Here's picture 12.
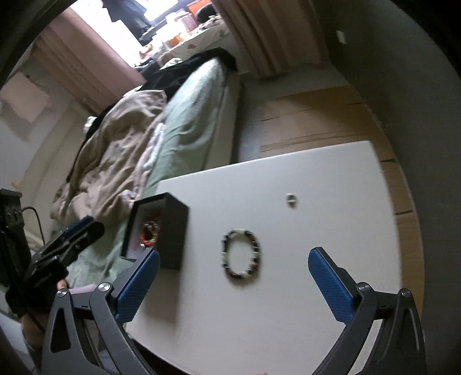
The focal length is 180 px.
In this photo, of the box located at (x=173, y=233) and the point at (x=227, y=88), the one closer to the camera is the box located at (x=173, y=233).
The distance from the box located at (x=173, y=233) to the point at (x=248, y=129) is 941 mm.
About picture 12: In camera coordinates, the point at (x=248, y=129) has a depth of 1048 mm.
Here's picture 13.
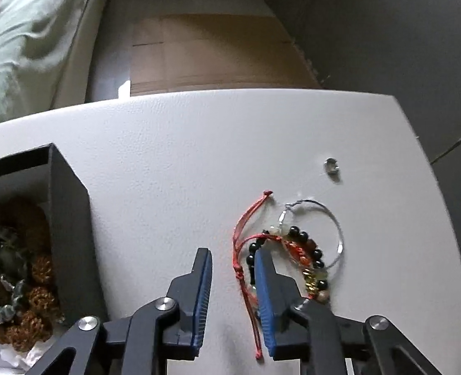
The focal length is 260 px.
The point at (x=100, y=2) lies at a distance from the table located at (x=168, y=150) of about 956 mm.
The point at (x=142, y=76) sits 767 mm from the camera.
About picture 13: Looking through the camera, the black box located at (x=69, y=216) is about 104 mm away.
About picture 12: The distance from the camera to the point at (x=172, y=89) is 773 mm.
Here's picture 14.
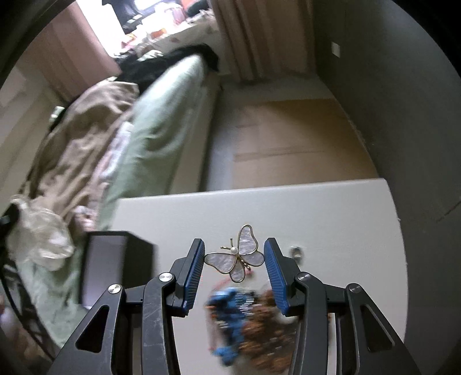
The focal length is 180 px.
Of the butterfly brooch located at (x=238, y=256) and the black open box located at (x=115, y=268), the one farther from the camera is the black open box.
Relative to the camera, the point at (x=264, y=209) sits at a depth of 208 mm.
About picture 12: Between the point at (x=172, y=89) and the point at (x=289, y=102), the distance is 723 mm.
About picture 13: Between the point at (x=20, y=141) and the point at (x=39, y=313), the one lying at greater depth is the point at (x=20, y=141).
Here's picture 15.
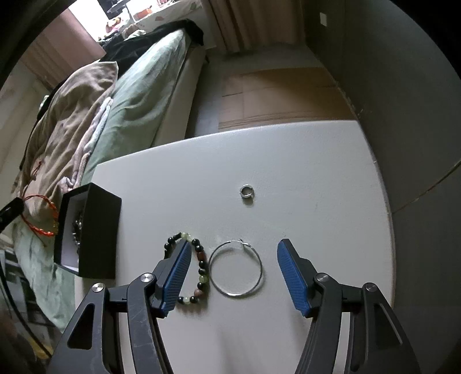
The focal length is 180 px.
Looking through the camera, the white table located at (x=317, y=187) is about 153 mm away.
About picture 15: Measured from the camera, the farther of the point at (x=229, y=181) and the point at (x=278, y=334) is the point at (x=229, y=181).
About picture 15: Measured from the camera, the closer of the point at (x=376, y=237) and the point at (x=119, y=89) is the point at (x=376, y=237).
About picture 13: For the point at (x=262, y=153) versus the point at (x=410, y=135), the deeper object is the point at (x=410, y=135).
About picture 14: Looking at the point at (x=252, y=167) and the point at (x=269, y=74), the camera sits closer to the point at (x=252, y=167).
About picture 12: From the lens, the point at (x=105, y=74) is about 1135 mm away.
